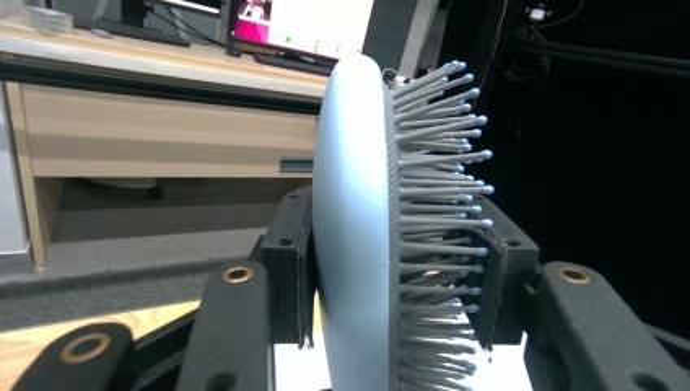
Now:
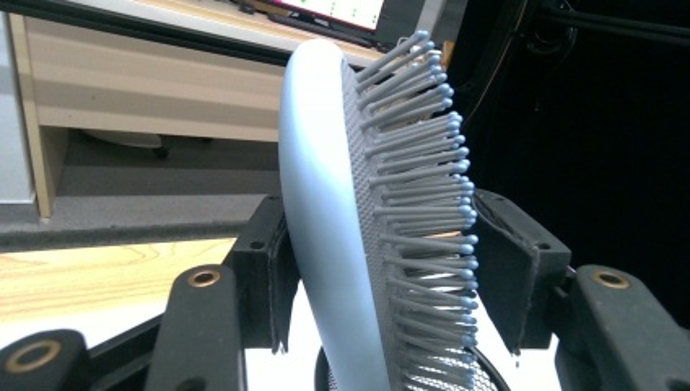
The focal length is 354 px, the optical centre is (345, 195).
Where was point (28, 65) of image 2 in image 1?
[23, 122]
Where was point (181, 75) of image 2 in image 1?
[171, 120]
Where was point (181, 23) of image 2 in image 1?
[169, 73]
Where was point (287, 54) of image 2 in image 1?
[271, 98]
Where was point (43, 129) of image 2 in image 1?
[37, 180]
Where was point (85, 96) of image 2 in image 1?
[78, 146]
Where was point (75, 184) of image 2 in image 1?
[70, 230]
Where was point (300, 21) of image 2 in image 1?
[286, 60]
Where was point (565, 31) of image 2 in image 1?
[539, 59]
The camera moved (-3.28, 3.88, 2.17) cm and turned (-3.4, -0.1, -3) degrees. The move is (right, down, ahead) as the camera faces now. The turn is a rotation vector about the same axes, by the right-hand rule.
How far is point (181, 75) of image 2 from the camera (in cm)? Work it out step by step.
Match in image 1: (171, 120)
Lens distortion: small
Without the rotation = (171, 120) rotated by (3.4, 0.1, 3) degrees = (174, 89)
Shift in y = 89 − 75 = 14 px
Pixels from centre = 89 − 195 = -106 px
Depth = (focal length × move down − pixels from centre × move ahead) ÷ shift = (354 × 3.88 − (-106) × 2.17) ÷ 14 = (1373.52 − (-230.02)) ÷ 14 = 1603.54 ÷ 14 = 114.5 cm
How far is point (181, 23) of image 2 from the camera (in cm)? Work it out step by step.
Match in image 1: (169, 73)
Lens distortion: small
Without the rotation = (169, 73) rotated by (3.4, 0.1, 3) degrees = (173, 40)
Shift in y = 40 − 23 = 17 px
Pixels from centre = 40 − 195 = -155 px
Depth = (focal length × move down − pixels from centre × move ahead) ÷ shift = (354 × 3.88 − (-155) × 2.17) ÷ 17 = (1373.52 − (-336.35)) ÷ 17 = 1709.87 ÷ 17 = 100.6 cm
